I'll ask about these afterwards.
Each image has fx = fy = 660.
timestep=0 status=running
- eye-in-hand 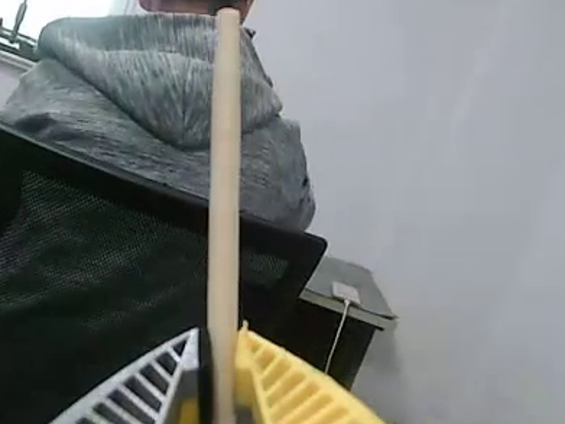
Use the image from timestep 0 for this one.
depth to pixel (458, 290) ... 1.72 metres
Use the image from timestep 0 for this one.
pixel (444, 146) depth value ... 1.91 metres
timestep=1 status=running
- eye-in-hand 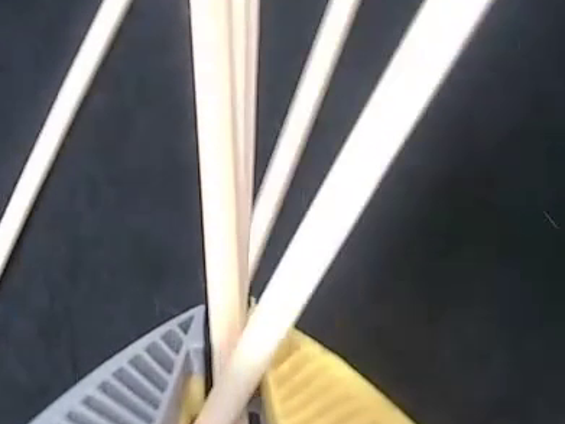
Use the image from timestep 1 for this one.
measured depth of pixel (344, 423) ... 0.10 metres
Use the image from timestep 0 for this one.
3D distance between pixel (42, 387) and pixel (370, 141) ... 1.37 metres
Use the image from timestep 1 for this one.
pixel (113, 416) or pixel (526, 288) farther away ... pixel (526, 288)
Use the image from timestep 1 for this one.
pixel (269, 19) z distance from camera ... 0.20 metres
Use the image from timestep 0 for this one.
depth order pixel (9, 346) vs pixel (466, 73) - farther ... pixel (466, 73)
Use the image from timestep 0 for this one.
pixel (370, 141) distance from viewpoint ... 1.93 metres
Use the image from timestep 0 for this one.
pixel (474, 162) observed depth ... 1.82 metres
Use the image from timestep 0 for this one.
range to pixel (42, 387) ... 0.74 metres
